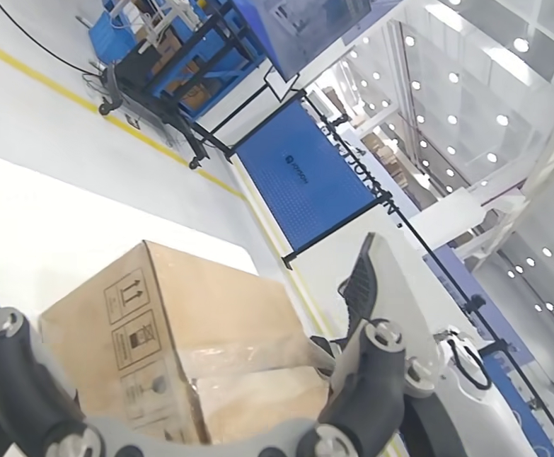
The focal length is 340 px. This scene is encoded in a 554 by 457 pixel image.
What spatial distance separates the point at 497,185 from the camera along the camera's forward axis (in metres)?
5.461

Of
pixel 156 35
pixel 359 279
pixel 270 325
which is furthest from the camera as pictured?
pixel 156 35

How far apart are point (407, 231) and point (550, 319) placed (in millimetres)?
4539

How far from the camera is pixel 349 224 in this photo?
3.341 m

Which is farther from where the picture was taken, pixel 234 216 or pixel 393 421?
pixel 234 216

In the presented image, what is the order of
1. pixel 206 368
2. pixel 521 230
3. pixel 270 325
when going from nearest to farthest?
pixel 206 368, pixel 270 325, pixel 521 230

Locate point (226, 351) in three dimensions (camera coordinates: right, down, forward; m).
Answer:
(-0.042, 0.105, 0.288)

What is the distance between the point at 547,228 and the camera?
606.2cm

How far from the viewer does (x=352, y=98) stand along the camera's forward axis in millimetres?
6007

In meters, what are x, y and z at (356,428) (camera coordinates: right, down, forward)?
(0.015, 0.038, 0.068)

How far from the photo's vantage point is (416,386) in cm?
8.6

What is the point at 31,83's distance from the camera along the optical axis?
1551 mm

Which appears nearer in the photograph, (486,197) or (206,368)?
(206,368)

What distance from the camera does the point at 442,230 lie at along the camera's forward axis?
17.698 feet

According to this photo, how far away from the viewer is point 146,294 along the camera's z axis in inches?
10.06

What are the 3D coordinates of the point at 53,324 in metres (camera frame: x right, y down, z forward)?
(-0.213, 0.094, 0.290)

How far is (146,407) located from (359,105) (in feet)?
21.026

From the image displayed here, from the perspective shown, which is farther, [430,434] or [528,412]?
[528,412]

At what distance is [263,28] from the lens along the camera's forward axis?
227.2 centimetres

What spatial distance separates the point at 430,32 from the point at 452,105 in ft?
3.963

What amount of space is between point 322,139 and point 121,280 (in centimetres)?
353.2

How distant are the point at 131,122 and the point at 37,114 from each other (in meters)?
0.912

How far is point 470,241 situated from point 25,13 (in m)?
6.429
